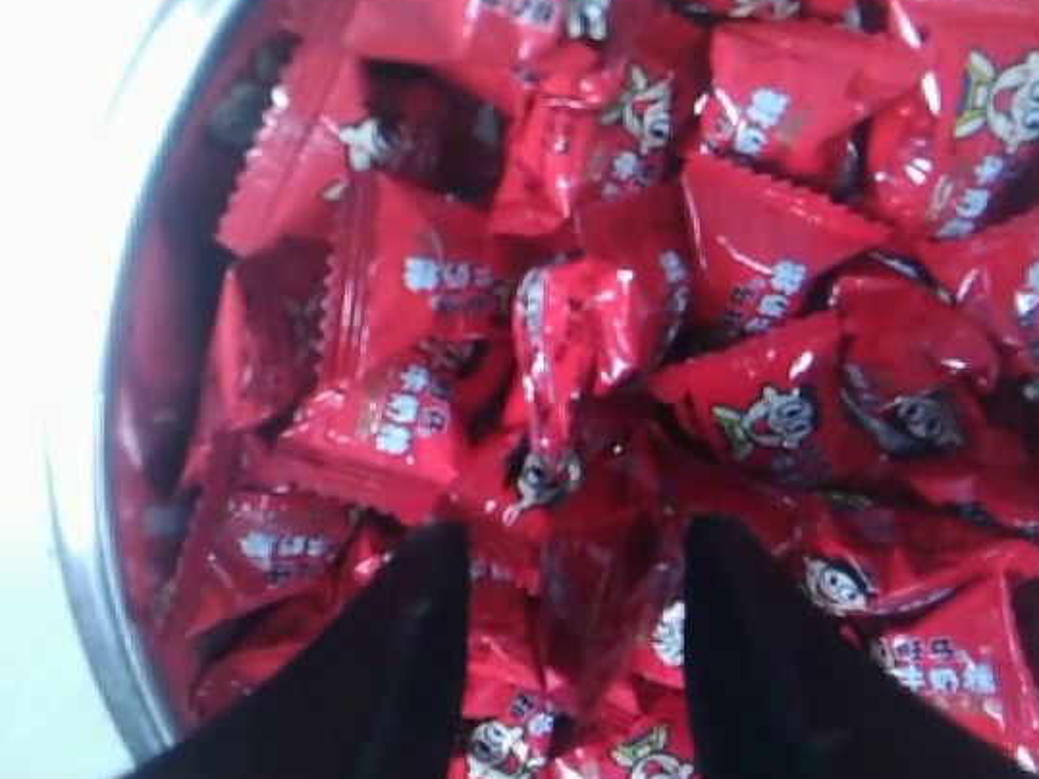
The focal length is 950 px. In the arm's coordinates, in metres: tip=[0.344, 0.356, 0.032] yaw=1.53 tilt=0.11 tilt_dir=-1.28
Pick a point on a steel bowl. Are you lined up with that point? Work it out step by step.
Steel bowl: at (137, 295)
Going straight down, the gripper lands at: (583, 550)
Offset right in the image ≈ -0.060 m
Offset up in the image ≈ 0.031 m
Image right, in the arm's axes = (cos(yaw), sin(yaw)) = (cos(1.53), sin(1.53)) = (0.041, 0.999)
Image up, in the arm's axes = (-sin(yaw), cos(yaw)) = (-0.999, 0.041)
Move = offset right · image right + offset up · image up = -0.060 · (0.041, 0.999) + 0.031 · (-0.999, 0.041) = (-0.033, -0.059) m
New position = tip + move = (0.344, 0.356) + (-0.033, -0.059) = (0.311, 0.297) m
Length of the move = √((-0.033)² + (-0.059)²) = 0.068 m
Lined up (within 0.02 m)? 0.068 ≥ 0.02, so no
